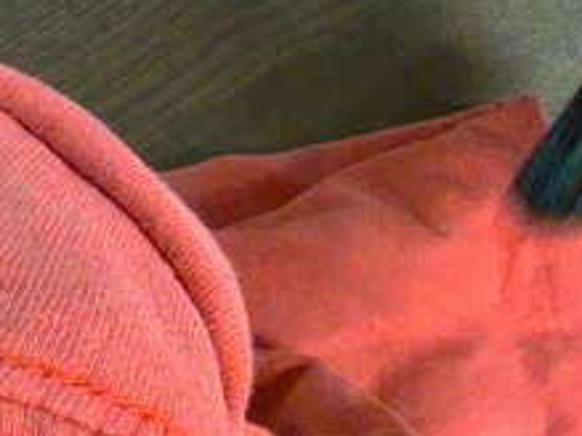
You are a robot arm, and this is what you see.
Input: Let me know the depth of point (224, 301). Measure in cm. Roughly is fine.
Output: 10
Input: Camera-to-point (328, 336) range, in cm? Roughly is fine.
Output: 27
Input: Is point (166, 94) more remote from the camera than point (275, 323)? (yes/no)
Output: Yes
